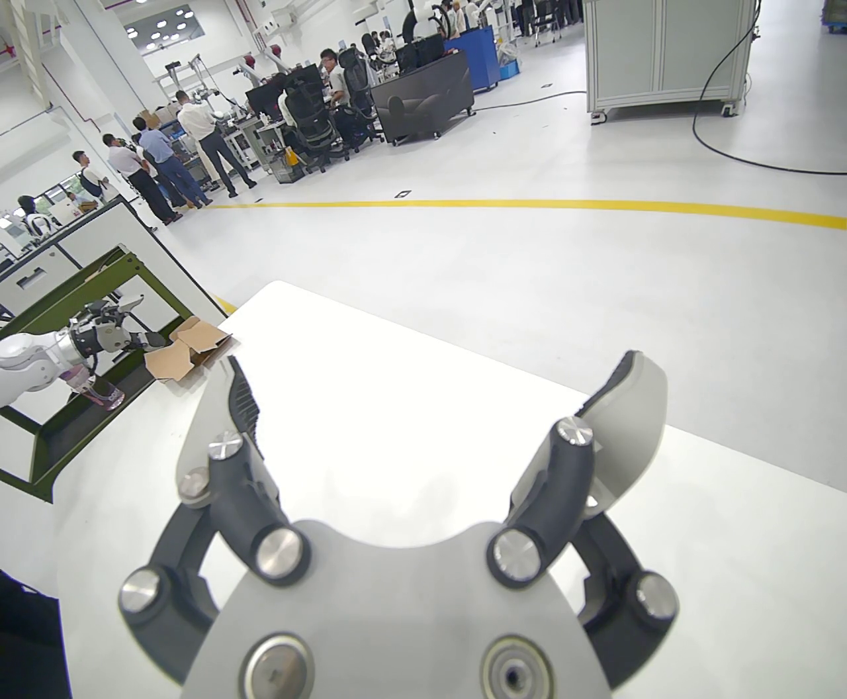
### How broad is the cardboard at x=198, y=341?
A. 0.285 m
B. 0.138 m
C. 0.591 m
B. 0.138 m

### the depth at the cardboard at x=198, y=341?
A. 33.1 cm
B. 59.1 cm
B. 59.1 cm

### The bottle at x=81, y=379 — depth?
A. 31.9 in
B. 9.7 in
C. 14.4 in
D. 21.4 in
A. 31.9 in

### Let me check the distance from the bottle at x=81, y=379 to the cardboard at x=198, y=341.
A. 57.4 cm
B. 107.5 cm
A. 57.4 cm

